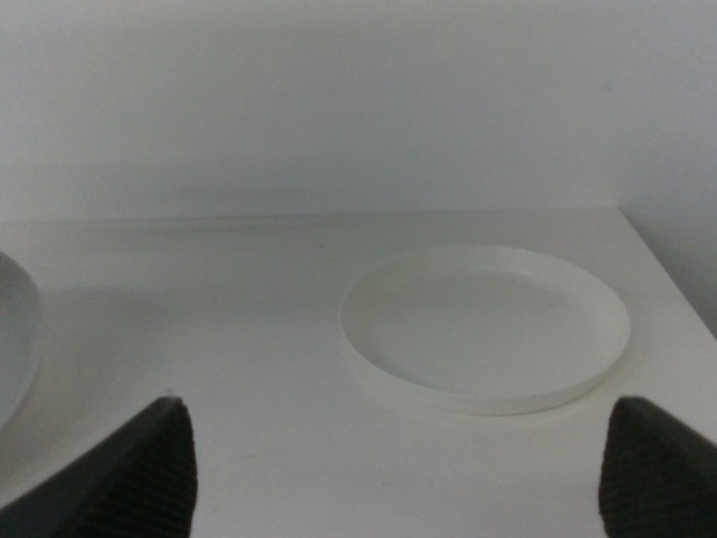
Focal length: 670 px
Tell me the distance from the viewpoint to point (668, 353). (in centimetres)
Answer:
Point (668, 353) sits about 43.1 centimetres away.
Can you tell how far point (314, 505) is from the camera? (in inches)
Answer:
The camera is 13.1 inches from point (314, 505).
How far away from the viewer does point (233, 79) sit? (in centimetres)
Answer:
59.5 centimetres from the camera.
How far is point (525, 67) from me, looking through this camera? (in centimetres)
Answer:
Maybe 57.9 centimetres.
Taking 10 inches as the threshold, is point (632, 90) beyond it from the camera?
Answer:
yep
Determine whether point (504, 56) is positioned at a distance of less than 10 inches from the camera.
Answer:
nope
